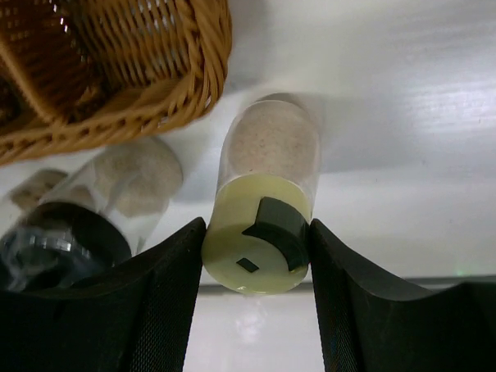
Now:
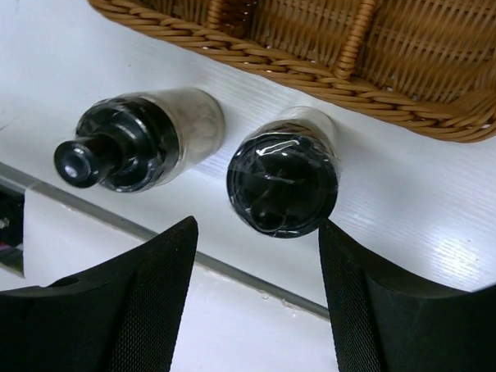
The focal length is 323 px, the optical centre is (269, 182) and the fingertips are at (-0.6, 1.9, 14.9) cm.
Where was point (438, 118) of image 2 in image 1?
[159, 110]
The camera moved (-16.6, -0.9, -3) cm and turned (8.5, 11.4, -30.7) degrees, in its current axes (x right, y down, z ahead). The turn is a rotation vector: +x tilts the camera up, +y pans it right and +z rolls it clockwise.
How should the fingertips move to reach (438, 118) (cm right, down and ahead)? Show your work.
Match in image 1: (159, 110)
Lens distortion: small
Corrected for the turn = (159, 110) rotated by (-8.5, -11.4, 30.7) degrees = (134, 89)
Parallax in x = 134 - 438 = -304 px
Pixels from centre = 134 - 269 = -135 px
Depth = (focal length * move right - pixels from centre * move ahead) / parallax = (323 * (-16.6) - (-135) * (-3)) / (-304) = (-5361.8 - 405) / (-304) = -5766.8 / (-304) = 19.0 cm
Right of the camera = (x - centre x) * depth / focal length = (438 - 269) * 19.0 / 323 = 9.9 cm
Down from the camera = (y - centre y) * depth / focal length = (118 - 182) * 19.0 / 323 = -3.8 cm
From the fingertips = (right, down, depth) - fingertips = (9.9, -3.8, 19.0) - (-0.6, 1.9, 14.9) = (10.5, -5.7, 4.1) cm
Between the fingers? no
